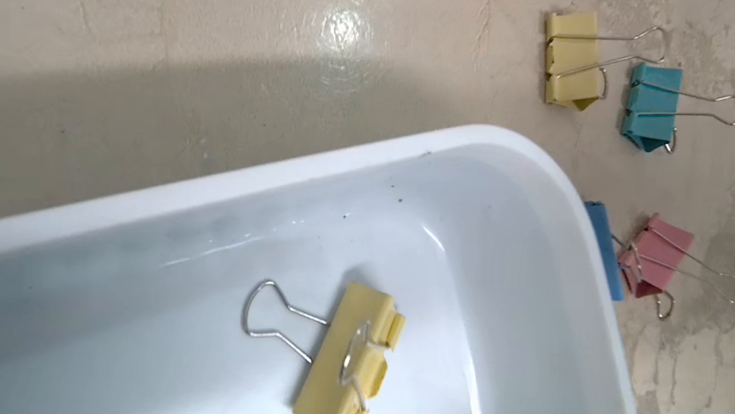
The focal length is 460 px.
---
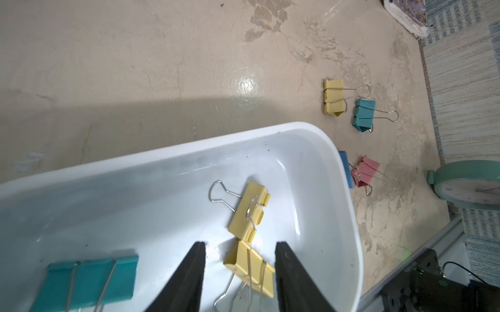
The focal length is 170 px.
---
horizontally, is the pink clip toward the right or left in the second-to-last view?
Right
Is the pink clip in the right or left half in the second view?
Right
